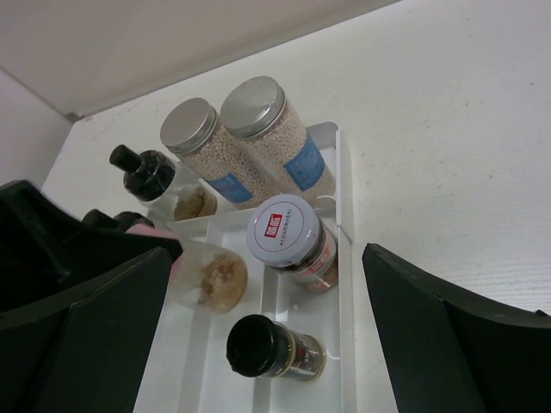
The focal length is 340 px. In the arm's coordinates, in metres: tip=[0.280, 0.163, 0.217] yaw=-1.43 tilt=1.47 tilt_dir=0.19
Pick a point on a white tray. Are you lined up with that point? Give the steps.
White tray: pixel (190, 378)
Spot straight below the gripper: (373, 341)
Offset right in the image ≈ -0.182 m
Offset up in the image ≈ -0.020 m
Image right, in the arm's axes = (cos(yaw), sin(yaw)) = (cos(-1.43), sin(-1.43)) = (0.140, -0.990)
Image up, in the arm's axes = (-sin(yaw), cos(yaw)) = (0.990, 0.140)
Move = offset right × image right + offset up × image up = -0.182 × (0.140, -0.990) + (-0.020) × (0.990, 0.140) = (-0.045, 0.177) m
Goal = tip + move = (0.280, 0.163) + (-0.045, 0.177) = (0.235, 0.340) m
Distance to move = √((-0.045)² + 0.177²) = 0.183 m
Lined up (within 0.02 m)? 0.183 ≥ 0.02, so no
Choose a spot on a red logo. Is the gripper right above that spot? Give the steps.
Red logo: pixel (274, 223)
Spot straight below the gripper: (373, 341)
Offset right in the image ≈ -0.044 m
Offset up in the image ≈ 0.079 m
Image right, in the arm's axes = (cos(yaw), sin(yaw)) = (cos(-1.43), sin(-1.43)) = (0.140, -0.990)
Image up, in the arm's axes = (-sin(yaw), cos(yaw)) = (0.990, 0.140)
Move = offset right × image right + offset up × image up = -0.044 × (0.140, -0.990) + 0.079 × (0.990, 0.140) = (0.072, 0.055) m
Goal = tip + move = (0.280, 0.163) + (0.072, 0.055) = (0.352, 0.218) m
Distance to move = √(0.072² + 0.055²) = 0.091 m
Lined up (within 0.02 m)? 0.091 ≥ 0.02, so no
